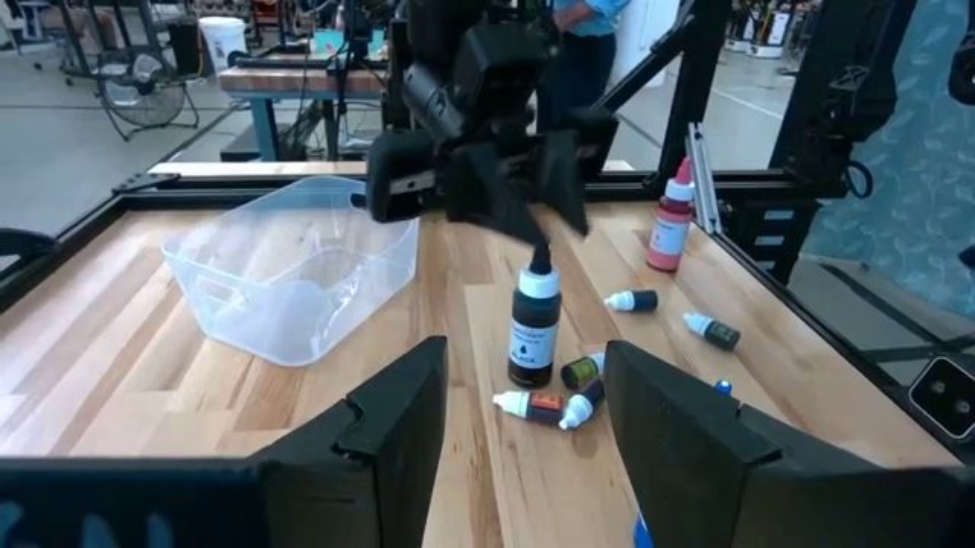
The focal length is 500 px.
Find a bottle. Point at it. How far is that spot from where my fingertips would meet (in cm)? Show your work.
Where the fingertips would meet: pixel (536, 364), depth ≈ 11.0 cm
Bottle: pixel (675, 212), depth ≈ 51.3 cm
Ahead = object depth - fingertip depth = 51.3 - 11.0 = 40.3 cm
Right of the fingertips ≈ 18.2 cm
Down from the fingertips ≈ -8.8 cm
Straight-line distance = √(ahead² + right² + down²) = √(40.3² + 18.2² + (-8.8)²) = 45.1 cm
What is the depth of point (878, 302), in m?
2.189
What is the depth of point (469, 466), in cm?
31.9
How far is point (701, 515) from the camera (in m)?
0.068
